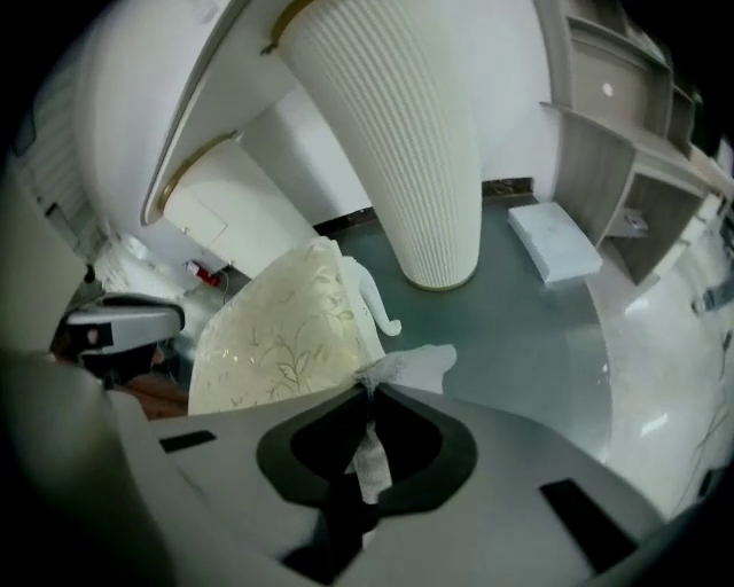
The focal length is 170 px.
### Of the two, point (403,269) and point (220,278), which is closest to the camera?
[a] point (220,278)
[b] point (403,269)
[b] point (403,269)

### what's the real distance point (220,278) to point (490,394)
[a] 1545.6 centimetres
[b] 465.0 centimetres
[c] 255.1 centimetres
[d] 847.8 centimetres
[c] 255.1 centimetres

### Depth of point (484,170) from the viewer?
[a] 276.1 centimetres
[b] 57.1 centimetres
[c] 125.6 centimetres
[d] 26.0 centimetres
[b] 57.1 centimetres

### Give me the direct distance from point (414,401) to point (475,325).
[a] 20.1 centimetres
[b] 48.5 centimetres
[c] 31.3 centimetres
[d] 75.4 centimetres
[b] 48.5 centimetres

